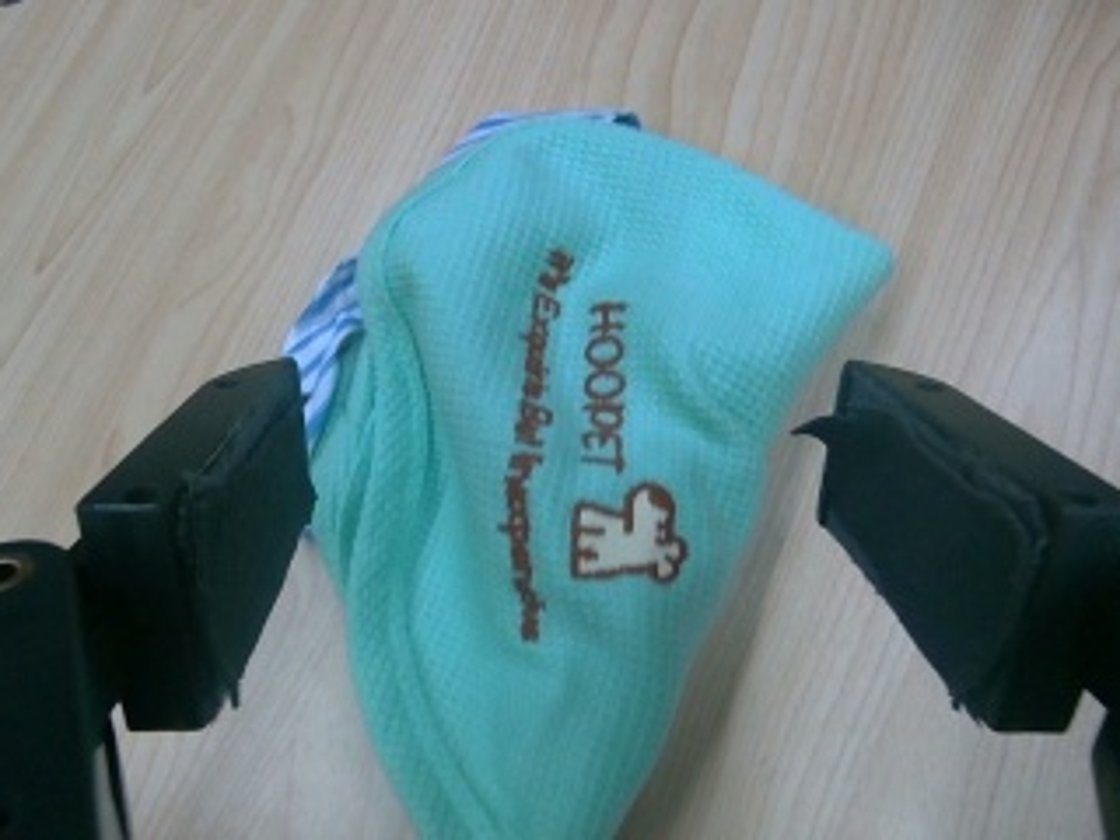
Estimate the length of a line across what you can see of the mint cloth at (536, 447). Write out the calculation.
True size ≈ 16.0 cm
Edge pixels: (385, 761), (681, 146)
Apparent size = √((681 − 385)² + (761 − 146)²) = 683 px
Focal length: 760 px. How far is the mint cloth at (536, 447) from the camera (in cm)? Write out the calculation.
Depth = focal length × true size ÷ apparent size = 760 × 16.0 ÷ 683 = 17.8 cm
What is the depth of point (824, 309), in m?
0.171
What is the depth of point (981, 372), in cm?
18.1
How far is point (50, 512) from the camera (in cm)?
23.2
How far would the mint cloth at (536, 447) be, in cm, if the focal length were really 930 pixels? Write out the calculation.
Depth = focal length × true size ÷ apparent size = 930 × 16.0 ÷ 683 = 21.8 cm
